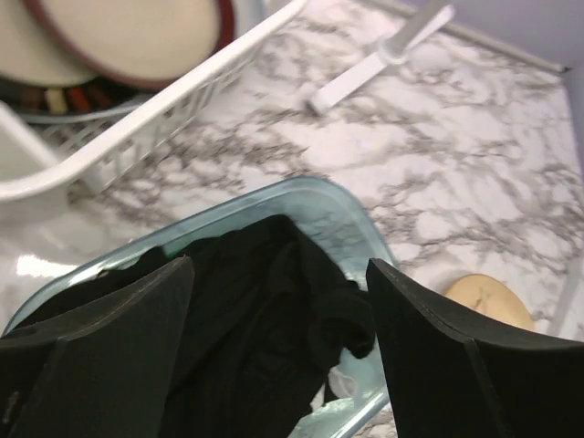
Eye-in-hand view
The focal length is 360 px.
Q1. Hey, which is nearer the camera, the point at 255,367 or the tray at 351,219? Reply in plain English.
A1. Between the point at 255,367 and the tray at 351,219, the one more in the foreground is the point at 255,367.

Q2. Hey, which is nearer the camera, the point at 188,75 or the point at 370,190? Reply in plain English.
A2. Out of the point at 188,75 and the point at 370,190, closest to the camera is the point at 188,75.

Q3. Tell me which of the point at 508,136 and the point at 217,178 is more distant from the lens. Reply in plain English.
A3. Of the point at 508,136 and the point at 217,178, the one sitting further away is the point at 508,136.

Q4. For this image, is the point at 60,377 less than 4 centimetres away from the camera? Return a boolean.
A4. false

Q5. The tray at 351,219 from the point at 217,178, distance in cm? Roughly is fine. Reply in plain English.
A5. The estimated distance from the point at 217,178 to the tray at 351,219 is 17 centimetres.

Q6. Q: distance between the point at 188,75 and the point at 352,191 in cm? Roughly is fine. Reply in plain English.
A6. Taking depth into account, the point at 188,75 and the point at 352,191 are 29 centimetres apart.

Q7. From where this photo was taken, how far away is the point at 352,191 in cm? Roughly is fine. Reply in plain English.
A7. The z-distance from the camera to the point at 352,191 is 49 centimetres.

